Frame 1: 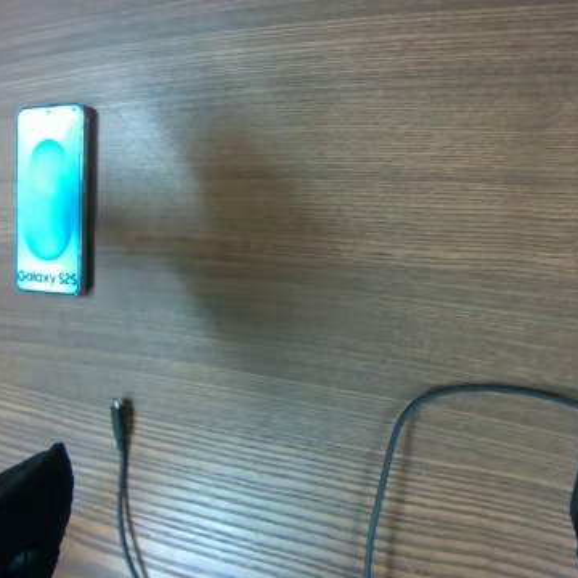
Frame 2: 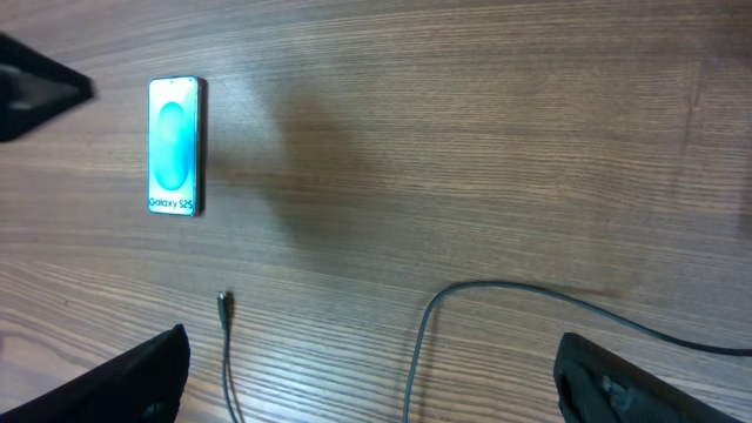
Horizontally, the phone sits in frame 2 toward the left.
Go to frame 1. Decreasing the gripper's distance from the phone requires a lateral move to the left.
